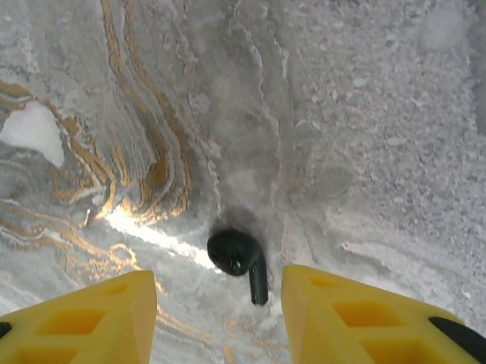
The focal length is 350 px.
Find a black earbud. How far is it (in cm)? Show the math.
Position in the image: (234, 249)
Opposite edges: (232, 275), (261, 247)
Size in the image = sqrt((261 - 232)**2 + (275 - 247)**2) = 40 px
Real size ~ 1.4 cm
Distance = focal length * real size / size in the image = 350 * 1.4 / 40 = 12.2 cm
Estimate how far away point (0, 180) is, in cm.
11.5
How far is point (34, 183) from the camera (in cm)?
11.5
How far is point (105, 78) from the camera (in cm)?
10.4
